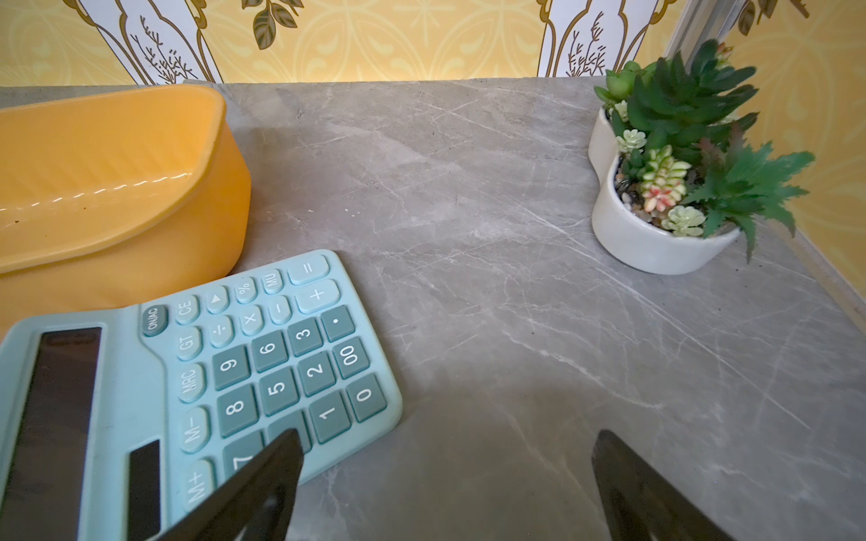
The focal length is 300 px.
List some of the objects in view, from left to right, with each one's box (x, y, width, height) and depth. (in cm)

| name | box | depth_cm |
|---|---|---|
| light blue calculator | [0, 250, 402, 291] | 13.2 |
| potted succulent plant | [589, 40, 225, 235] | 17.5 |

